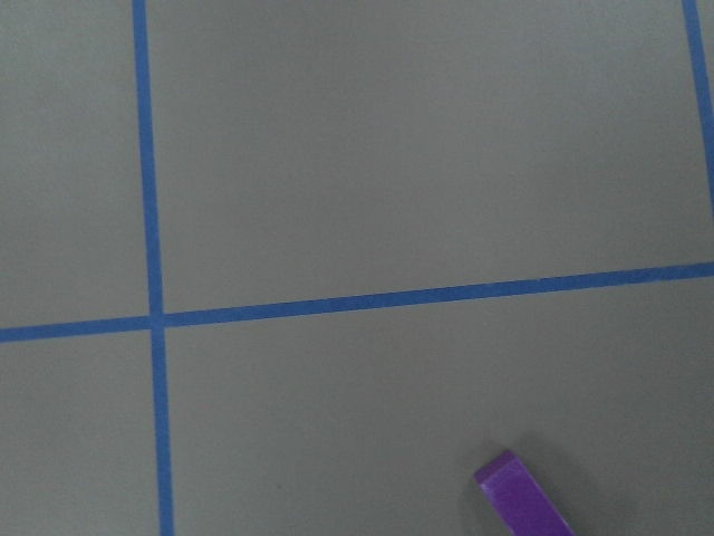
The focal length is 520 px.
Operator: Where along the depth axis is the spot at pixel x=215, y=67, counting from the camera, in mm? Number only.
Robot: 353
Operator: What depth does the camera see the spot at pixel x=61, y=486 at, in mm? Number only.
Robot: 337
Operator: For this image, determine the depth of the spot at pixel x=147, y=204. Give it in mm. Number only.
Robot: 347
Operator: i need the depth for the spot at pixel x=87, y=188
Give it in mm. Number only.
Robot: 349
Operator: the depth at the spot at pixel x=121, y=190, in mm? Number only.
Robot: 348
